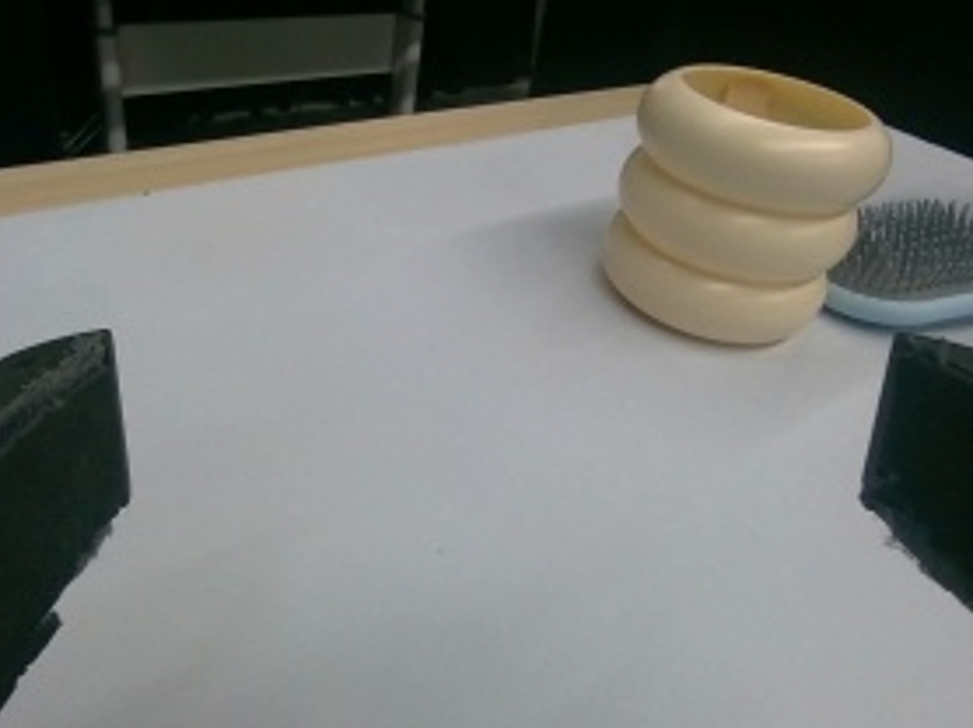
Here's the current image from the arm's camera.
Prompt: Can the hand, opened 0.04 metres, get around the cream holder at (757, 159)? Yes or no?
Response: no

